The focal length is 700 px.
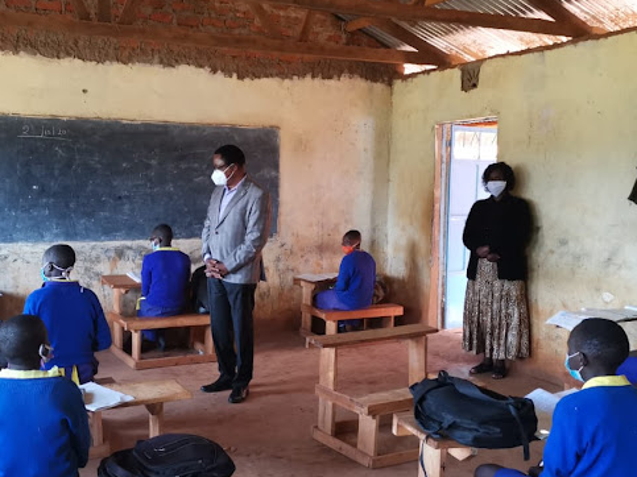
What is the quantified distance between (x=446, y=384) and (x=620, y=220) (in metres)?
2.98

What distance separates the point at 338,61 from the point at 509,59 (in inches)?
76.8

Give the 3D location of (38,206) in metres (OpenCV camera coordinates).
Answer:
(-2.49, -0.29, 6.13)

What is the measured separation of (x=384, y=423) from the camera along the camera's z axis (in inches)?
176

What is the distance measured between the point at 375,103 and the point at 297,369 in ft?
10.8

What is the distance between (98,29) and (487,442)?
473 centimetres

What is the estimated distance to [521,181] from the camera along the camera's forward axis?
5941mm

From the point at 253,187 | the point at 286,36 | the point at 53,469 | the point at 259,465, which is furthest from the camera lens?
the point at 286,36

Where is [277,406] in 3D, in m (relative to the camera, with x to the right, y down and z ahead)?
(-0.28, 1.13, 4.70)

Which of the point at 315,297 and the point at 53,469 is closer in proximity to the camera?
the point at 53,469

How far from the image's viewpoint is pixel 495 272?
5.73 metres

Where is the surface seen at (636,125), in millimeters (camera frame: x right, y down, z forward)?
(2176, -772, 5034)

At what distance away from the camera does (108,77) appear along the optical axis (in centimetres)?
632

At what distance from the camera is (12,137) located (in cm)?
598

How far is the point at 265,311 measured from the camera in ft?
23.8

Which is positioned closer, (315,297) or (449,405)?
(449,405)

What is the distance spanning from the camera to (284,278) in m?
7.32

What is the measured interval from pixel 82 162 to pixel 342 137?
2.72 m

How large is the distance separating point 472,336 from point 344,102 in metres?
2.96

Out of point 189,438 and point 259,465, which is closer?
point 189,438

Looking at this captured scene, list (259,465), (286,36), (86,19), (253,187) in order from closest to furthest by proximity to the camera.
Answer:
(259,465) < (253,187) < (86,19) < (286,36)

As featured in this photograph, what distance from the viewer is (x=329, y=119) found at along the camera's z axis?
7.45 metres

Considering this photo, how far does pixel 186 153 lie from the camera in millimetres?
6749
